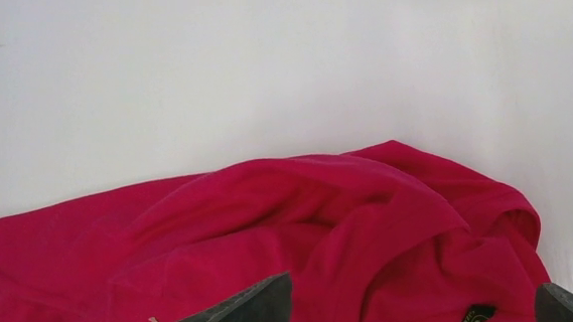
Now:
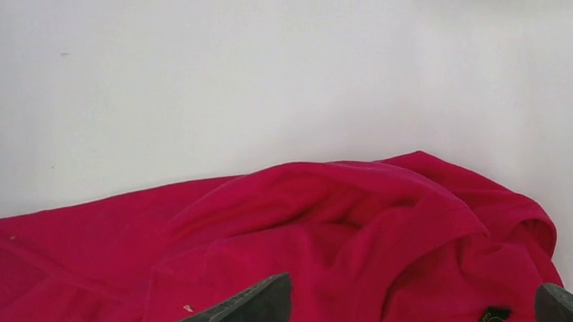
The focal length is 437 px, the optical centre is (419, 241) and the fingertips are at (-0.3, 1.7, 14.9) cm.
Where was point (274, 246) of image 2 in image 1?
[240, 251]
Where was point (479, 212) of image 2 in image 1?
[458, 205]
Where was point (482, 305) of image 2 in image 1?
[466, 303]
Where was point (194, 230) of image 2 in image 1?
[156, 236]
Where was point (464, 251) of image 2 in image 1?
[444, 247]
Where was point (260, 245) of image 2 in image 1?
[225, 250]
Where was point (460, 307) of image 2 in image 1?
[443, 306]
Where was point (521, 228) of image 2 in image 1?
[503, 220]
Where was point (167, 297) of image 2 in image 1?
[129, 310]
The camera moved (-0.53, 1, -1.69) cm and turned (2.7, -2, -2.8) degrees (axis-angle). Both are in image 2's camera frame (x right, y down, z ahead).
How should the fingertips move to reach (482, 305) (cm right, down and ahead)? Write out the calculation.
Match in image 1: (466, 303)
Lens distortion: small
Without the rotation = (466, 303) rotated by (-2.7, 2, 2.8) degrees = (478, 327)
Shift in y = 327 - 305 = 22 px
Pixels from centre = 327 - 241 = 86 px
Depth = (focal length * move down - pixels from centre * move ahead) / shift = (437 * 1 - 86 * (-1.69)) / 22 = (437 - (-145.34)) / 22 = 582.34 / 22 = 26.5 cm
Right of the camera = (x - centre x) * depth / focal length = (482 - 419) * 26.5 / 437 = 3.8 cm
Down from the camera = (y - centre y) * depth / focal length = (305 - 241) * 26.5 / 437 = 3.9 cm
From the fingertips = (right, down, depth) - fingertips = (3.8, 3.9, 26.5) - (-0.3, 1.7, 14.9) = (4.1, 2.2, 11.6) cm
Between the fingers? no
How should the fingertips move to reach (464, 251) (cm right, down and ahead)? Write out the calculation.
Match in image 1: (444, 247)
Lens distortion: small
Without the rotation = (444, 247) rotated by (-2.7, 2, 2.8) degrees = (459, 269)
Shift in y = 269 - 251 = 18 px
Pixels from centre = 269 - 241 = 28 px
Depth = (focal length * move down - pixels from centre * move ahead) / shift = (437 * 1 - 28 * (-1.69)) / 18 = (437 - (-47.32)) / 18 = 484.32 / 18 = 26.9 cm
Right of the camera = (x - centre x) * depth / focal length = (464 - 419) * 26.9 / 437 = 2.8 cm
Down from the camera = (y - centre y) * depth / focal length = (251 - 241) * 26.9 / 437 = 0.6 cm
From the fingertips = (right, down, depth) - fingertips = (2.8, 0.6, 26.9) - (-0.3, 1.7, 14.9) = (3.1, -1.1, 12.0) cm
Between the fingers? no
